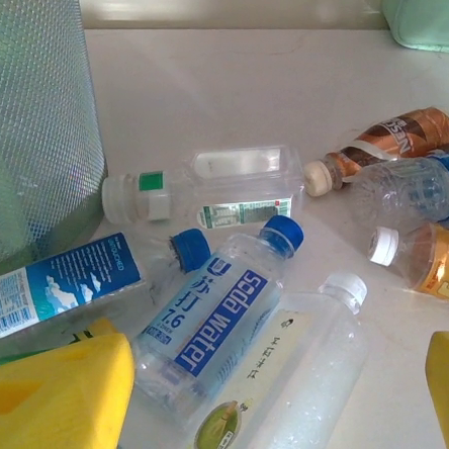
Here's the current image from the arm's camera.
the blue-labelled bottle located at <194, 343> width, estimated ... 5.5 cm.
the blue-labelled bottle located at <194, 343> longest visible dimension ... 15.6 cm.
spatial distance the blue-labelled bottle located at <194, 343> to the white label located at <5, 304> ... 11.4 cm.
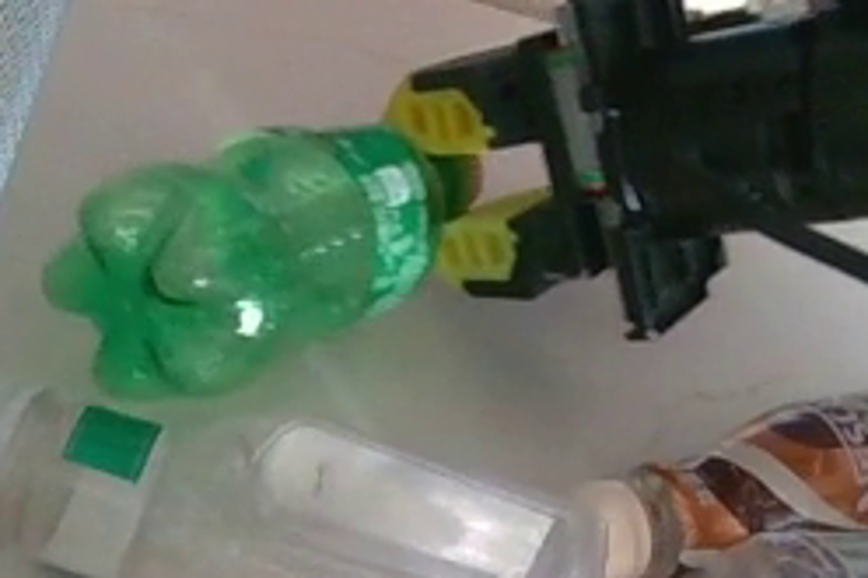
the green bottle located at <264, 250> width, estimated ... 5.7 cm.
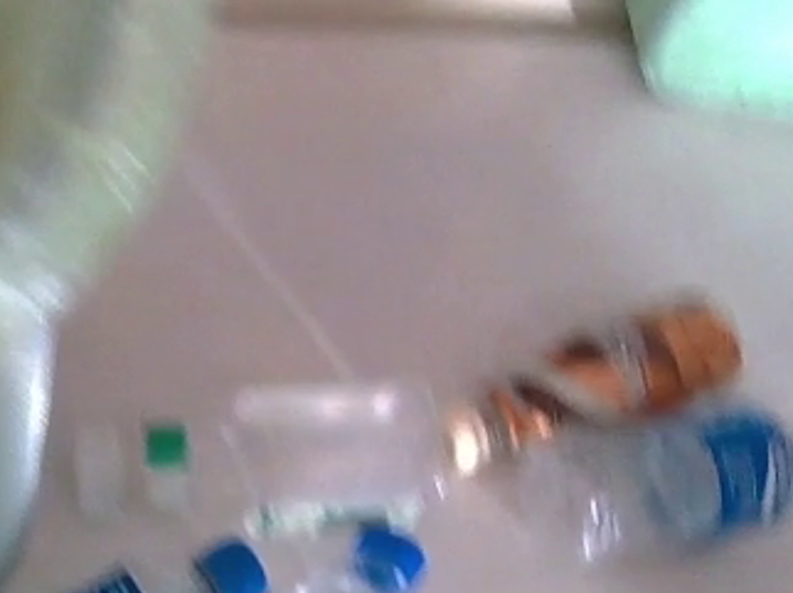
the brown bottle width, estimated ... 4.5 cm.
